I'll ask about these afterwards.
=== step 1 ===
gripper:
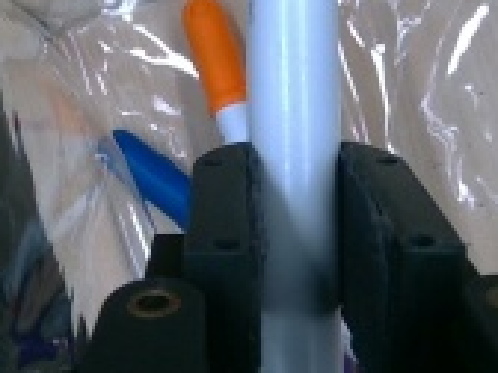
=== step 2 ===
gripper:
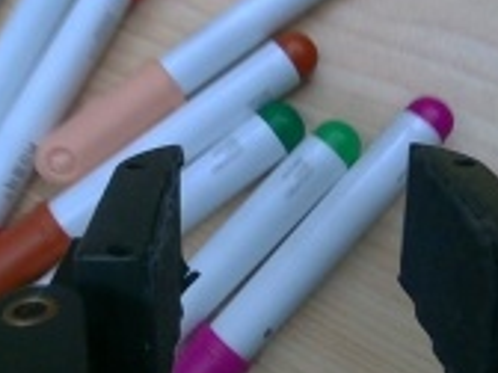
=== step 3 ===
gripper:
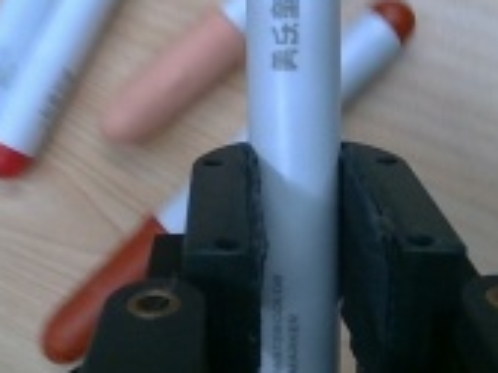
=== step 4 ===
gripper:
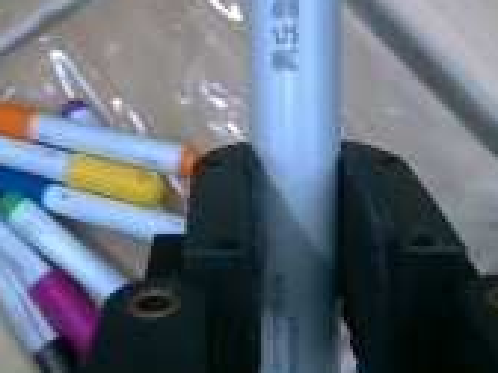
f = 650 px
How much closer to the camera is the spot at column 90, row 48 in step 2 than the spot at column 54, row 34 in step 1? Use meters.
0.054 metres
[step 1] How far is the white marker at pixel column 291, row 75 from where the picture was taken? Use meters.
0.103 metres
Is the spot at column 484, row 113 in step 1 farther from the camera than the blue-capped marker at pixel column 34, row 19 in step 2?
Yep
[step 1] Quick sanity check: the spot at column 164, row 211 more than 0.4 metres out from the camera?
Nope
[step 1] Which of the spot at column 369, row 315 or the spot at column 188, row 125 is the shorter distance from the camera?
The spot at column 369, row 315
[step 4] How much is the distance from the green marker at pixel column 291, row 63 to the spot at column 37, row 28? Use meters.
0.278 metres
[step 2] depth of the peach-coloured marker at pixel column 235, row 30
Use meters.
0.187 metres
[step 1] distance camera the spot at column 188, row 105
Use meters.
0.246 metres
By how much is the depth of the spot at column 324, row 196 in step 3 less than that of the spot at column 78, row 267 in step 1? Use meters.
0.153 metres
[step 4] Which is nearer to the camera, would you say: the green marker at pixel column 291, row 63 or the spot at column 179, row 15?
The green marker at pixel column 291, row 63
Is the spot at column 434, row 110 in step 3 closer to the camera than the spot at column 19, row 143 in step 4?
Yep
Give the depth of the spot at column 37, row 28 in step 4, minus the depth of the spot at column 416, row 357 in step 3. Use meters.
0.270 metres
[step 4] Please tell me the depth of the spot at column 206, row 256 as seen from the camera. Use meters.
0.076 metres
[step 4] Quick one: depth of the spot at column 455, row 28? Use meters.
0.351 metres
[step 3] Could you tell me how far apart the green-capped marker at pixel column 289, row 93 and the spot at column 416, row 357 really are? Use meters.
0.041 metres
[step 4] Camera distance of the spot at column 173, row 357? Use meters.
0.064 metres
